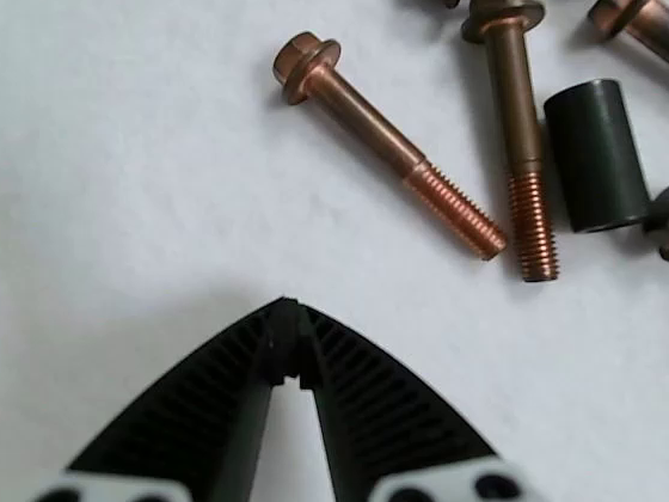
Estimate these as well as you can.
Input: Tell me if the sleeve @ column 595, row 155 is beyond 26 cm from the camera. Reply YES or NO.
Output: NO
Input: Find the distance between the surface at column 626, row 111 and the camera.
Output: 12.8 cm
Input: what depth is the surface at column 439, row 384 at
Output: 13.5 cm
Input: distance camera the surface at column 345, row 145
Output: 14.4 cm
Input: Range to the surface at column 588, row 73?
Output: 14.1 cm
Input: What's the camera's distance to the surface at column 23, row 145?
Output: 15.0 cm
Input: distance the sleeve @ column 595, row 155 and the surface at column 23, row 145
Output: 14.9 cm
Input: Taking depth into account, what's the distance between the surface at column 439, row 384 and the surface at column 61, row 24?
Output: 14.4 cm
